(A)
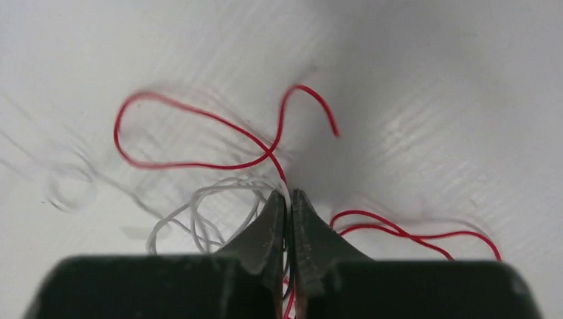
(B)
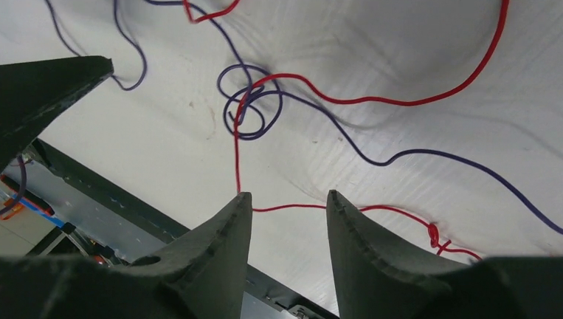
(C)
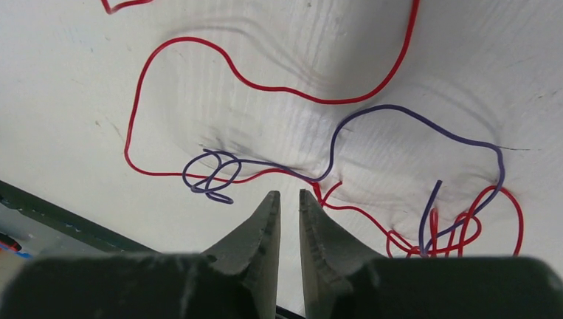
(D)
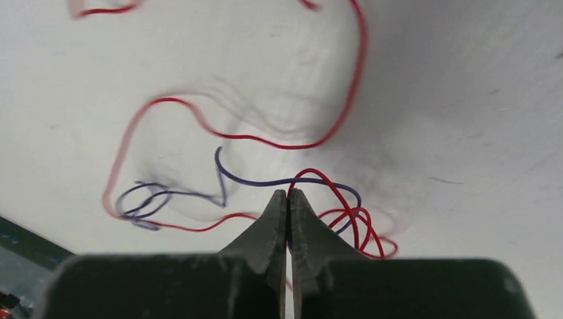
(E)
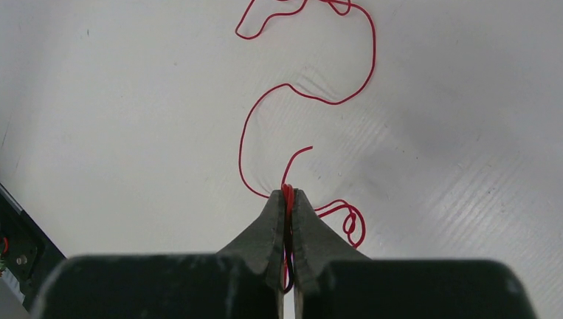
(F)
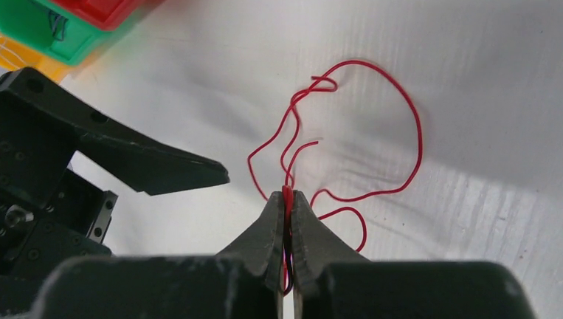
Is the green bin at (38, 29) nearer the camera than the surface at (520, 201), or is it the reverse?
The surface at (520, 201) is closer to the camera.
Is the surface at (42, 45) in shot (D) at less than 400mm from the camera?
yes
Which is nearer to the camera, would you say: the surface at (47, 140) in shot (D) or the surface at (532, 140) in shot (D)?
The surface at (532, 140) in shot (D) sits closer.
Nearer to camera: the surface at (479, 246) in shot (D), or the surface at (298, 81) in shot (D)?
The surface at (298, 81) in shot (D), it seems.
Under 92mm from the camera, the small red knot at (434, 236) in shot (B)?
no
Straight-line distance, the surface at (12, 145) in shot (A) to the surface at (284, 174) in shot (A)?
~143mm
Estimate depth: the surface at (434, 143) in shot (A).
It's about 126mm away.
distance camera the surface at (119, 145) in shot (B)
Its depth is about 309mm.
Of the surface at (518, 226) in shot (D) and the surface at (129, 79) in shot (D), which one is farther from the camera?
The farther one is the surface at (129, 79) in shot (D).
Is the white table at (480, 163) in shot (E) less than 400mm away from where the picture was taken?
yes
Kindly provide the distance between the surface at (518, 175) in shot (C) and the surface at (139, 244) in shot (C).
417mm or so.
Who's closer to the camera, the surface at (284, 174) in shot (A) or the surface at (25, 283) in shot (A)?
Should be the surface at (284, 174) in shot (A).
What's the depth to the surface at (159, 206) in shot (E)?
It's about 350mm away.
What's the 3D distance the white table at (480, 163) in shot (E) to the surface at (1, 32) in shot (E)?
approx 586mm
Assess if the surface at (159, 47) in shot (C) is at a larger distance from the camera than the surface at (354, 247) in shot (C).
yes
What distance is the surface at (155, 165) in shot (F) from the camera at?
Looks like 195mm.
